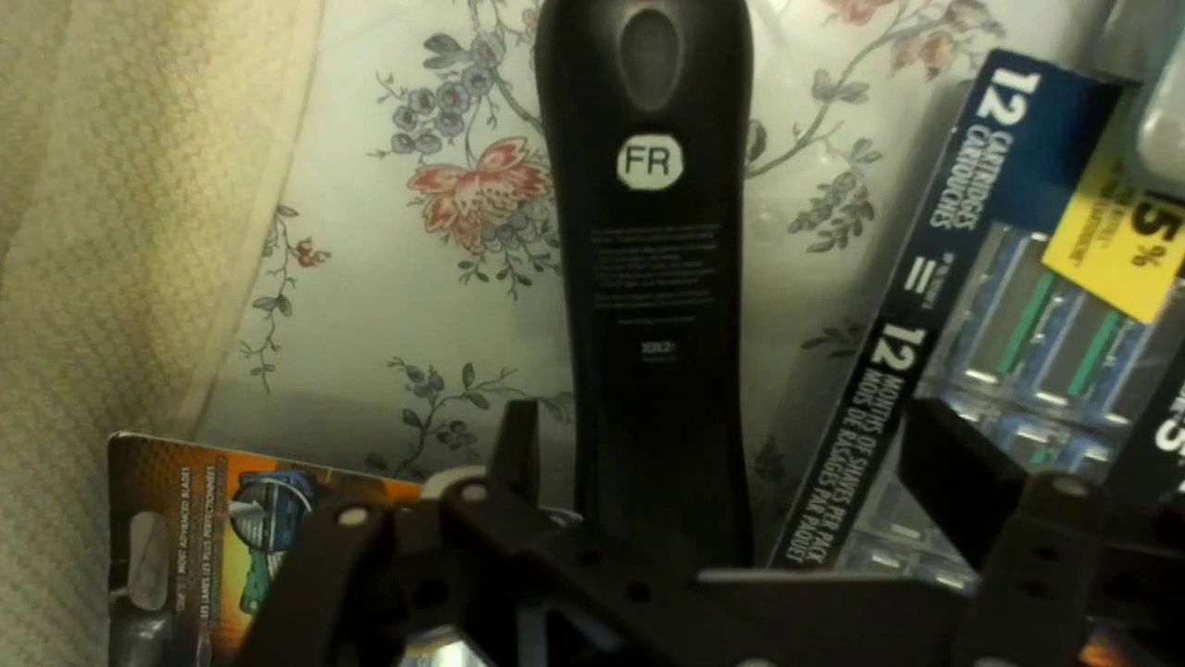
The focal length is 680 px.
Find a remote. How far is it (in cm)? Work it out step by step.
Location: (653, 278)
Opposite edges: (565, 283), (740, 282)
Apparent size = √((740 − 565)² + (283 − 282)²) = 175 px
Actual size ≈ 4.3 cm
Distance from the camera = focal length × actual size ÷ apparent size = 680 × 4.3 ÷ 175 = 16.7 cm
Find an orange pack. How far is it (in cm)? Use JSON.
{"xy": [222, 501], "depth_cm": 18.8}
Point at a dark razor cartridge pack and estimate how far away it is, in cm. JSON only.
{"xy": [879, 371], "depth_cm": 16.9}
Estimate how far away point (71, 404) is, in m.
0.18
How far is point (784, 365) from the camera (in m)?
0.19
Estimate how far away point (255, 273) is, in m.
0.20
